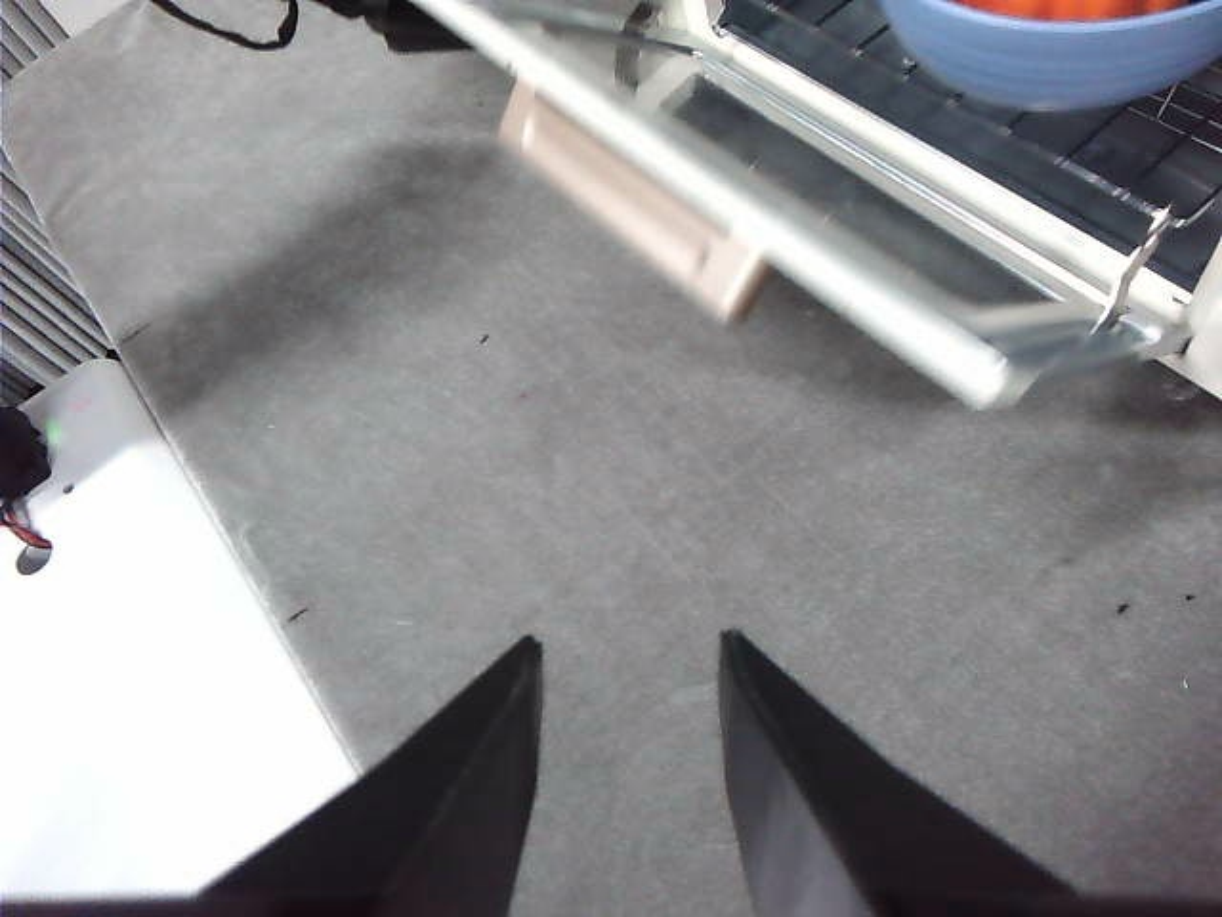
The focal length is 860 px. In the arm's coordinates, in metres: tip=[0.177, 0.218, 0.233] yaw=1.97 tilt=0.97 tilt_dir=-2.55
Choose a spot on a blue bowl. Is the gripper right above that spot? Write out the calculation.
Blue bowl: pixel (1032, 58)
Spot straight below the gripper: (780, 867)
Gap right in the image ≈ 0.105 m
Gap up in the image ≈ 0.199 m
Image right, in the arm's axes = (cos(yaw), sin(yaw)) = (cos(1.97), sin(1.97)) = (-0.389, 0.921)
Image up, in the arm's axes = (-sin(yaw), cos(yaw)) = (-0.921, -0.389)
Move = gap right × image right + gap up × image up = 0.105 × (-0.389, 0.921) + 0.199 × (-0.921, -0.389) = (-0.224, 0.019) m
Target = tip + move = (0.177, 0.218) + (-0.224, 0.019) = (-0.047, 0.237) m
Length of the move = √((-0.224)² + 0.019²) = 0.225 m
Lined up (within 0.02 m)? 0.225 ≥ 0.02, so no
